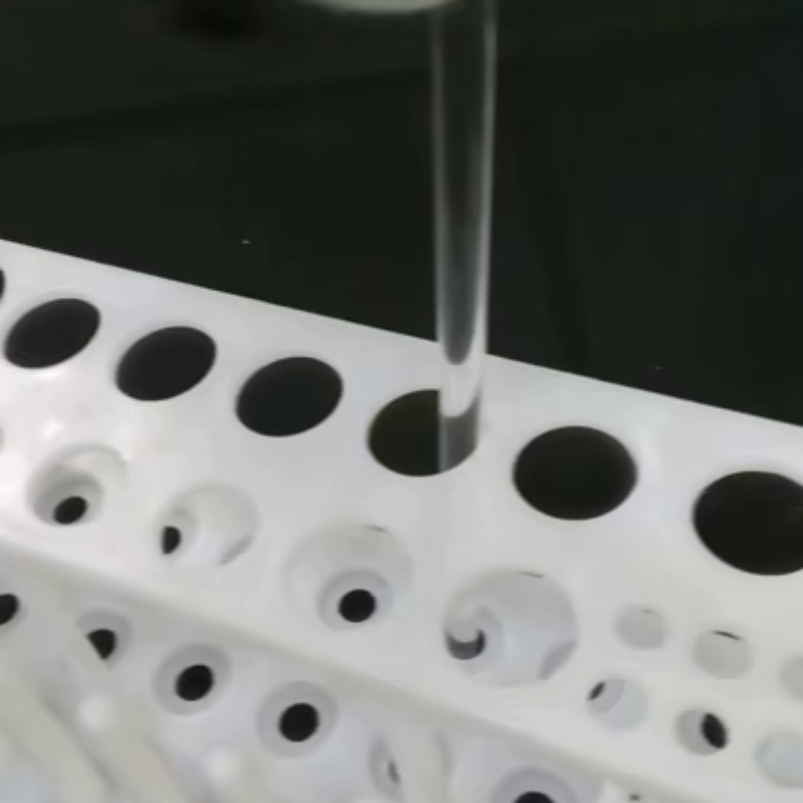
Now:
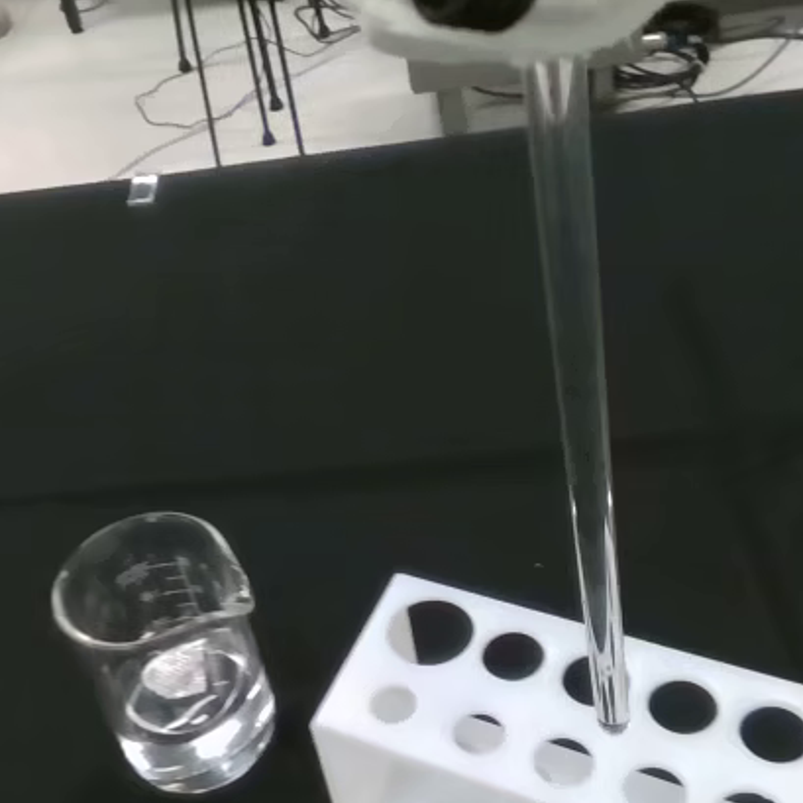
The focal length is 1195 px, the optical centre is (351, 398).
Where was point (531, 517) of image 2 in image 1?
[250, 181]
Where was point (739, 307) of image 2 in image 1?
out of view
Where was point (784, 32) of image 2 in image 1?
out of view
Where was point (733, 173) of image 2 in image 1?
out of view
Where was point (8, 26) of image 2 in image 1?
out of view
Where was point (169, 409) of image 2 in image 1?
out of view
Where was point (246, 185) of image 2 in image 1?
out of view
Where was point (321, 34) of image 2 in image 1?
out of view
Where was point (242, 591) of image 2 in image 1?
out of view
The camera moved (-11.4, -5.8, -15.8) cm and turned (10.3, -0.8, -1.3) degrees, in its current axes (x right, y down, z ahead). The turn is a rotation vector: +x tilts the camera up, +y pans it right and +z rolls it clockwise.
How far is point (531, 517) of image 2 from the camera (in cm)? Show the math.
Same point in image 1: (250, 181)
Lens distortion: small
Without the rotation = (250, 181) rotated by (-10.3, 0.8, 1.3) degrees = (271, 396)
Parallax in x = 271 − 531 = -260 px
Pixels from centre = 271 − 351 = -80 px
Depth = (focal length × move right − pixels from centre × move ahead) ÷ parallax = (1195 × (-11.4) − (-80) × (-15.8)) ÷ (-260) = (-13623 − 1264) ÷ (-260) = -14887 ÷ (-260) = 57.3 cm
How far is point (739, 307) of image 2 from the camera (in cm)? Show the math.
Same point in image 1: out of view, so can't triangulate
Estimated depth ≈ 67.8 cm
